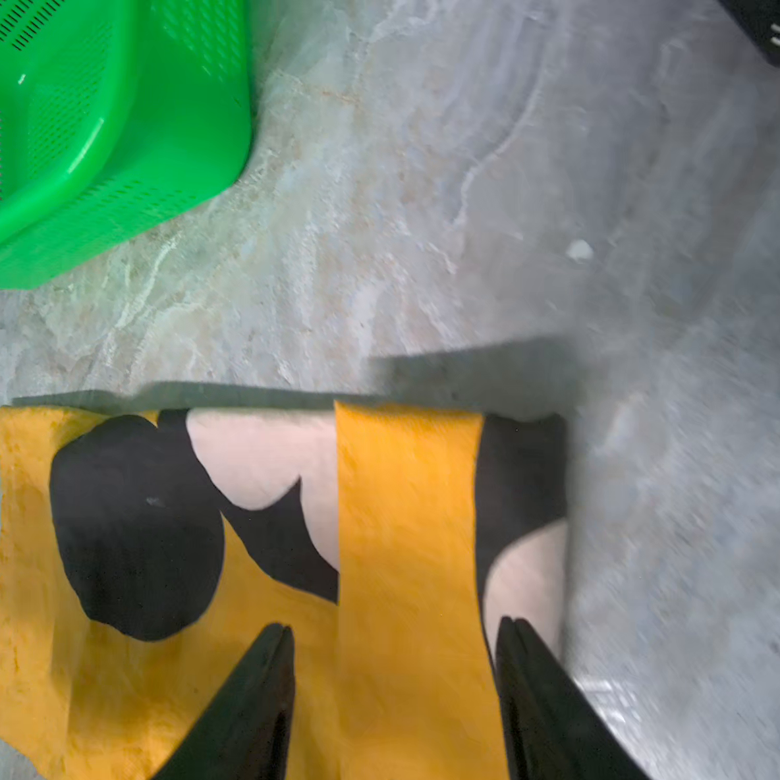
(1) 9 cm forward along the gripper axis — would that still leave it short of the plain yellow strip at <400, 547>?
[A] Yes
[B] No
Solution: B
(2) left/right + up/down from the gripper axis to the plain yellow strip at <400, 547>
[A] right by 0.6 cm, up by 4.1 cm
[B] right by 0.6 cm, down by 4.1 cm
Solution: B
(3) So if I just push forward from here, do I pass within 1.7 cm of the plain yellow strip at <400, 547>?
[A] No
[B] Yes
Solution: A
